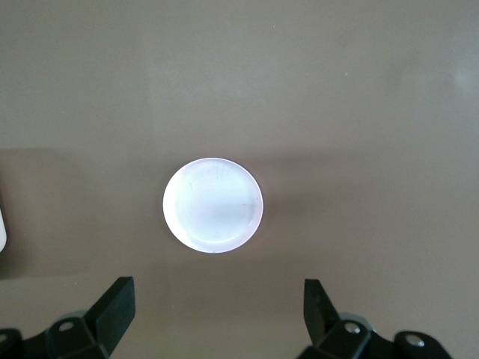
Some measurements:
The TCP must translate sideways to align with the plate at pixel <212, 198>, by 0.041 meters left.
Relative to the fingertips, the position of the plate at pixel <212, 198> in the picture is higher.
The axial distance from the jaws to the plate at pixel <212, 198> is 0.385 meters.
